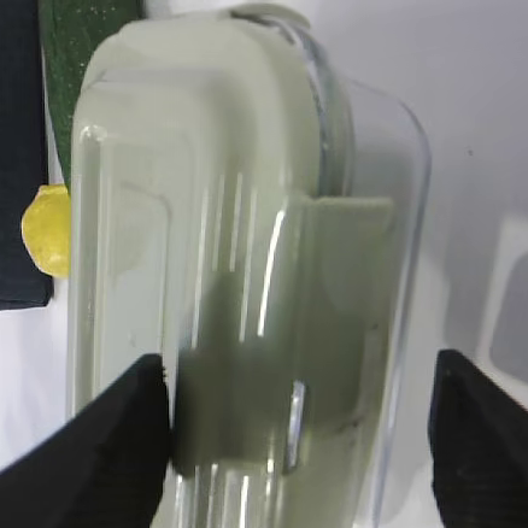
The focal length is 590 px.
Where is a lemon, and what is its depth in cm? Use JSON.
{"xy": [47, 216], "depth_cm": 25.8}
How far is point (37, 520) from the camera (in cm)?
6.6
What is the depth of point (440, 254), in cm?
14.4
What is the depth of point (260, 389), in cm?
10.0
